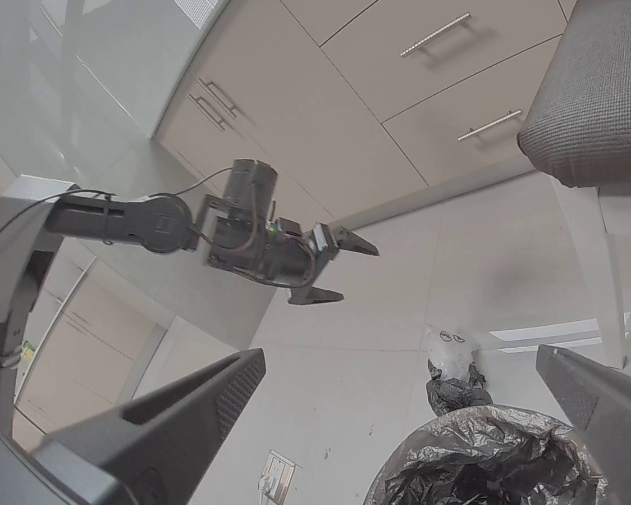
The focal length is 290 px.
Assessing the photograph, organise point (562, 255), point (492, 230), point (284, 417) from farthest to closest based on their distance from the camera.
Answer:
point (284, 417) → point (492, 230) → point (562, 255)

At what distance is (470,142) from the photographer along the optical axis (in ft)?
1.857

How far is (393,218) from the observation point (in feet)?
3.168

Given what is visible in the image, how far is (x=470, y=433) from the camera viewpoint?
22.0 cm

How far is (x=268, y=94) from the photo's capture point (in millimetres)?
691

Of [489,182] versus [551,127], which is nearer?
[551,127]

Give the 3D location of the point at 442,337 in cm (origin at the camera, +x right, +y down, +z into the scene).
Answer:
(22.1, 16.0, 49.1)

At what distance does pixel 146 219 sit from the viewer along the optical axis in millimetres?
278

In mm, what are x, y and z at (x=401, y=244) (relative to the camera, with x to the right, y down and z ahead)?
(255, -21, 854)

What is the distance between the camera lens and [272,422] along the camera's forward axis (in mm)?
816

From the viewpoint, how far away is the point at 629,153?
65 mm

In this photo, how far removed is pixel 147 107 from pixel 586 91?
1.345 meters

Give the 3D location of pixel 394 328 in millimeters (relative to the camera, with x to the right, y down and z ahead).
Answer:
(184, 188, 686)

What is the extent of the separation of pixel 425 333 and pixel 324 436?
34.4 centimetres

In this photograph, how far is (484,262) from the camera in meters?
0.585

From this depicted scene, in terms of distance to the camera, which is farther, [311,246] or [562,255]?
[562,255]

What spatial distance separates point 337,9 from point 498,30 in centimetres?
31.3

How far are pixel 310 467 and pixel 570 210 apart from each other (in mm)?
745

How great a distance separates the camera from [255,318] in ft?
3.988

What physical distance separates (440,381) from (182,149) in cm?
109.6

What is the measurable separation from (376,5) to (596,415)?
61.5 cm

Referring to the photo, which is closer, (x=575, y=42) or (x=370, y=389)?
(x=575, y=42)

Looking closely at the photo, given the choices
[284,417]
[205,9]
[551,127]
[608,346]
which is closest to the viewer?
[551,127]
